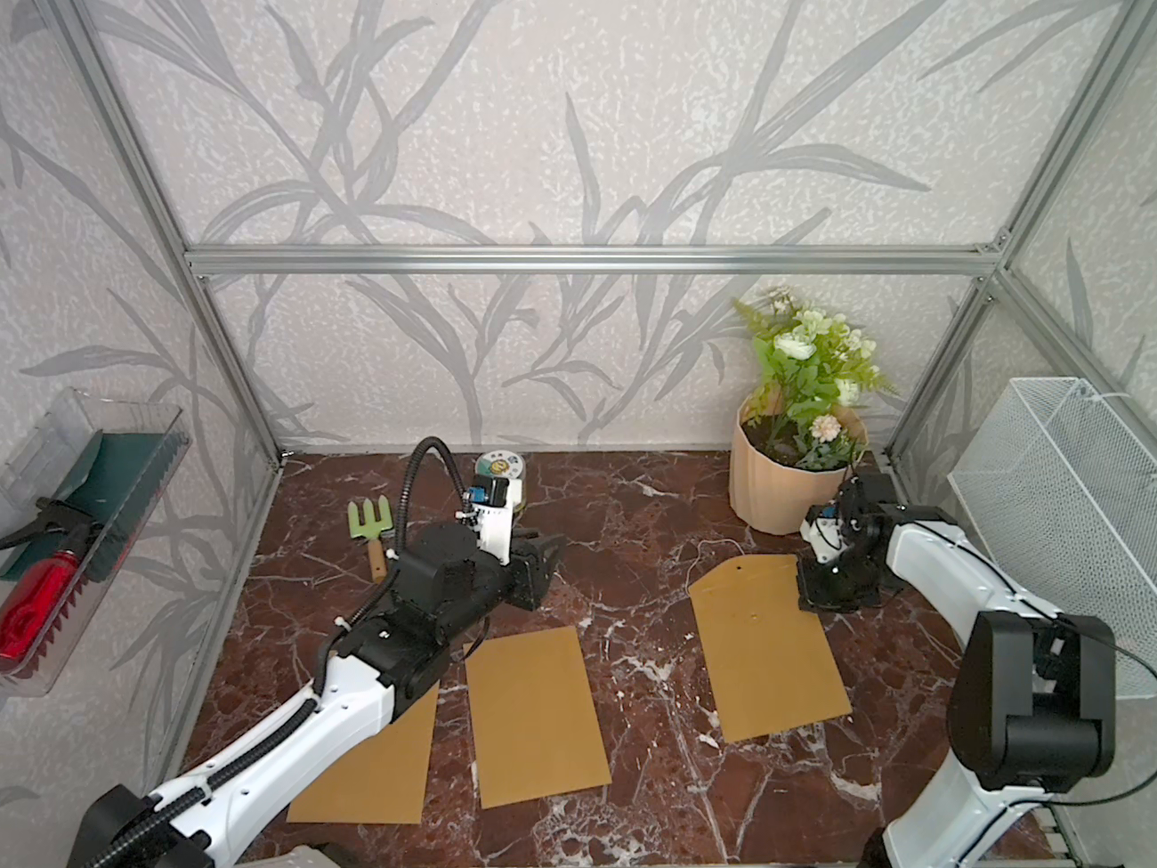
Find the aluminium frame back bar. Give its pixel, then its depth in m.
(984, 259), 0.953 m
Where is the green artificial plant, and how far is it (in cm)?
(816, 371), 92.8 cm
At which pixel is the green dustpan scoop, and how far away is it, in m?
(121, 462), 0.770 m
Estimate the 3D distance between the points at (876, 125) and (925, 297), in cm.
30.3
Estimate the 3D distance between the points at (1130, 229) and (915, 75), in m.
0.314
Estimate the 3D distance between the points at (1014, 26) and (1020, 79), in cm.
6.6
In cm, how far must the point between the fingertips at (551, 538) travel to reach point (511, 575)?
10.2
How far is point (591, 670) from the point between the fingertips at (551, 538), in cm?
26.7
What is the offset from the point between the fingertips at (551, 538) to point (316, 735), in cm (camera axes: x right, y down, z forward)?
-17.6, 13.6, -28.0
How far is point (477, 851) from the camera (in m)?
0.798
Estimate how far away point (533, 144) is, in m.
0.859
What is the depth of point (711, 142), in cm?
86.2
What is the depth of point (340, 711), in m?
0.516
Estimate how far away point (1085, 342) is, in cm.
83.5
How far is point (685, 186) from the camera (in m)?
0.906
